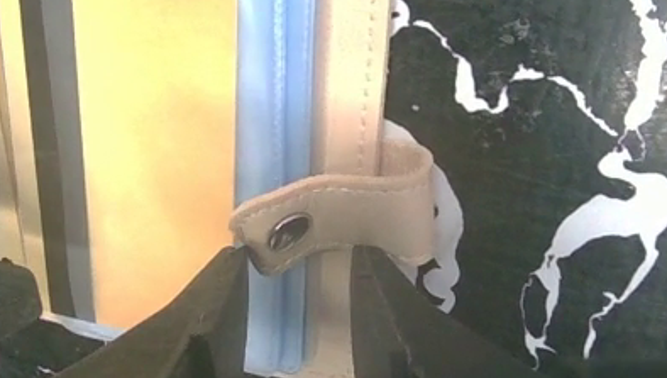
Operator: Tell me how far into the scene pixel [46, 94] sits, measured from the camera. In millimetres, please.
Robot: About 160 millimeters
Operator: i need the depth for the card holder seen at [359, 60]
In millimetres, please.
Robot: About 145 millimeters
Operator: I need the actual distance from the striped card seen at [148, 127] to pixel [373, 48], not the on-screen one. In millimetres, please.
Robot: About 52 millimeters
